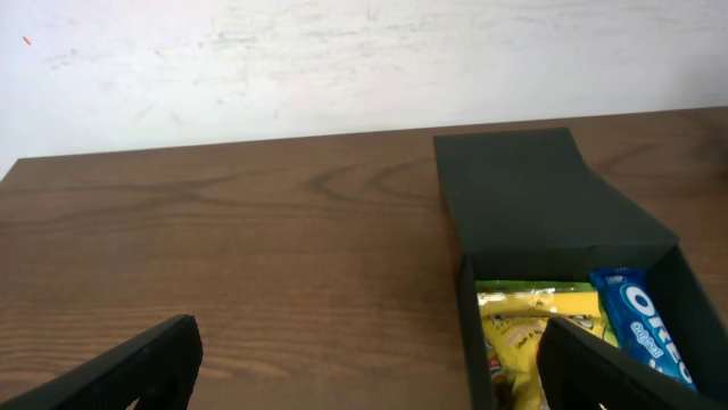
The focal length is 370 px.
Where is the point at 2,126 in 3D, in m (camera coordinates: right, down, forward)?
(-0.607, -0.131, 0.612)

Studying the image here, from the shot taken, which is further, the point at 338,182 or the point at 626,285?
the point at 338,182

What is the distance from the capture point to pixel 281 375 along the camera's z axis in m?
0.38

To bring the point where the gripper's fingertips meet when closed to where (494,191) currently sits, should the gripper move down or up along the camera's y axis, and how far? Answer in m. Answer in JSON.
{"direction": "up", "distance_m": 0.052}

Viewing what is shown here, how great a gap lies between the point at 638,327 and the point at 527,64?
367 millimetres

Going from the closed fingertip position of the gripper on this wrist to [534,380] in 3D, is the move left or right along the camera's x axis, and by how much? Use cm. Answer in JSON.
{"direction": "right", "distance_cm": 13.4}

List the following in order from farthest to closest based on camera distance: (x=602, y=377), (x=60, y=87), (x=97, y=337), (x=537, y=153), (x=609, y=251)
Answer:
(x=60, y=87) > (x=537, y=153) > (x=97, y=337) > (x=609, y=251) > (x=602, y=377)

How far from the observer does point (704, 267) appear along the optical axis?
0.40m

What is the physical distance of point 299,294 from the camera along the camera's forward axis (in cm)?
42.8

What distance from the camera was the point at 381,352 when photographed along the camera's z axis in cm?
38.2

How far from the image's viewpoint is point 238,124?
0.60 m

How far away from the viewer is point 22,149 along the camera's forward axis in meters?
0.65

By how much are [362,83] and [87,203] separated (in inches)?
17.63

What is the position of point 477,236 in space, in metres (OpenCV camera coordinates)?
(0.112, 0.031, 0.374)

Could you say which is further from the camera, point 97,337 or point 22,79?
point 22,79

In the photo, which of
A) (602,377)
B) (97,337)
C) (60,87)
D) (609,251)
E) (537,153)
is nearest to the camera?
(602,377)

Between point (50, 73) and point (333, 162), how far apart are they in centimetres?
44.0

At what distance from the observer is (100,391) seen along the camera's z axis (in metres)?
0.06

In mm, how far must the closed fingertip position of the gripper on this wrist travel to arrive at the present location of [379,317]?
321

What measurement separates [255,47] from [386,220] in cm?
30.0

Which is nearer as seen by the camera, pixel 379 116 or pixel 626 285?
pixel 626 285

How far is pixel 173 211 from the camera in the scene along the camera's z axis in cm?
52.0

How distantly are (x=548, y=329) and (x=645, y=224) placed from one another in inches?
14.31

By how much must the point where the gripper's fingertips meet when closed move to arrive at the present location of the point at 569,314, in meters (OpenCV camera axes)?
(0.184, 0.065, 0.236)

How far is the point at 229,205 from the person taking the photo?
0.52m

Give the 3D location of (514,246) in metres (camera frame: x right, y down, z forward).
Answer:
(0.141, 0.039, 0.352)

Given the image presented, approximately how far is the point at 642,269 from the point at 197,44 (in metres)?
0.61
